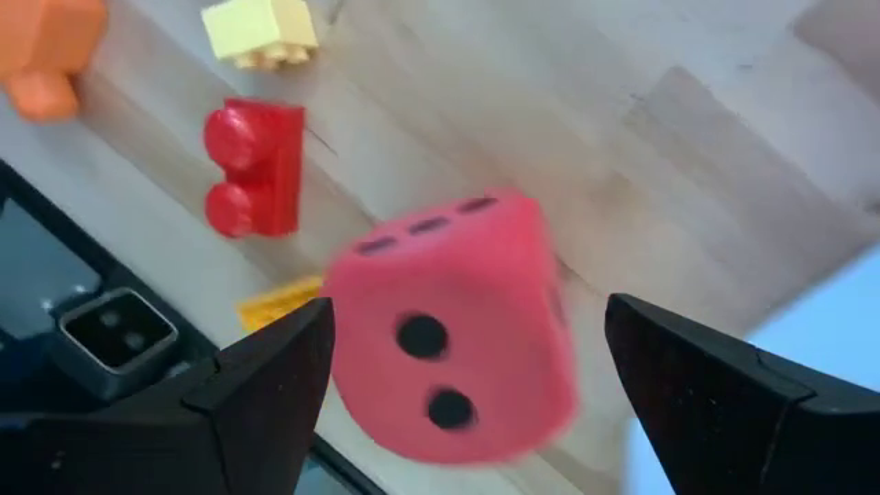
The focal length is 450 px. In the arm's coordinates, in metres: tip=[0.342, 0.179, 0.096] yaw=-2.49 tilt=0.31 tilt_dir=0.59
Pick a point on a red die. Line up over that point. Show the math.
Red die: pixel (454, 330)
Spot straight below the gripper: (498, 287)
Error right in the image ≈ -0.012 m
Error up in the image ≈ -0.016 m
Image right, in the arm's axes = (cos(yaw), sin(yaw)) = (cos(-2.49), sin(-2.49)) = (-0.795, -0.606)
Image up, in the arm's axes = (-sin(yaw), cos(yaw)) = (0.606, -0.795)
Move = error right × image right + error up × image up = -0.012 × (-0.795, -0.606) + (-0.016) × (0.606, -0.795) = (0.000, 0.020) m
New position = tip + move = (0.342, 0.179) + (0.000, 0.020) = (0.342, 0.199) m
Distance to move = √(0.000² + 0.020²) = 0.02000 m
Already lined up (within 0.02 m)? 0.02000 ≥ 0.02, so no
